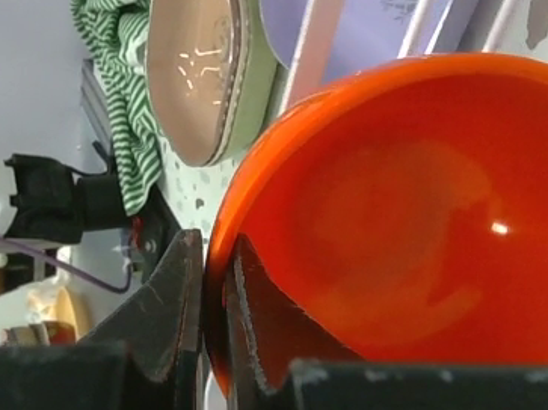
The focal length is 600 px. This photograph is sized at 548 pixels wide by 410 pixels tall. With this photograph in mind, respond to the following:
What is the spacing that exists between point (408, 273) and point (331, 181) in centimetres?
3.8

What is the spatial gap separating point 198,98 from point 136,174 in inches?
7.52

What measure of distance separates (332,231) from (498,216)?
0.153ft

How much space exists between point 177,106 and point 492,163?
13.42 inches

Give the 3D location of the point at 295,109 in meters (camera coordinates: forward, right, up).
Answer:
(0.131, 0.004, 0.021)

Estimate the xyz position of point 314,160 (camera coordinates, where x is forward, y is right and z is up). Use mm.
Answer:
(169, 11, 13)

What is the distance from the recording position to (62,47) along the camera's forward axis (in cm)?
82.5

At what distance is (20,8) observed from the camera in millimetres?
765

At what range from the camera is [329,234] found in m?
0.178

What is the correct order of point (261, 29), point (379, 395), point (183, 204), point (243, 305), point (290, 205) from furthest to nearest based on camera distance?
point (183, 204), point (261, 29), point (290, 205), point (243, 305), point (379, 395)

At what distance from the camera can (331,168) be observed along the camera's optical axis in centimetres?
17.2

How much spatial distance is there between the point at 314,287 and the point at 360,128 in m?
0.048

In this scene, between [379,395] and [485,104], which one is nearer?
[379,395]

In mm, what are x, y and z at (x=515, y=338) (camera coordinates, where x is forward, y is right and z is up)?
(171, 66, -36)

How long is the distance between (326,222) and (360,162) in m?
0.020

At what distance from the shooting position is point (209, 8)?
435 mm

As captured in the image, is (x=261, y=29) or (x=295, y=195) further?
(x=261, y=29)

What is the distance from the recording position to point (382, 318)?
18.4 centimetres

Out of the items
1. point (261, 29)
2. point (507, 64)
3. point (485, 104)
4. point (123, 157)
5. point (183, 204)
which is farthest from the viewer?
point (123, 157)

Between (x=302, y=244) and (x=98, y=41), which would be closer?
(x=302, y=244)

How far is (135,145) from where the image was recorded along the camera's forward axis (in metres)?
0.629

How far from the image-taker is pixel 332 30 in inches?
6.27

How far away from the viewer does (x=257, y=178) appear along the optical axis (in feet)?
0.389
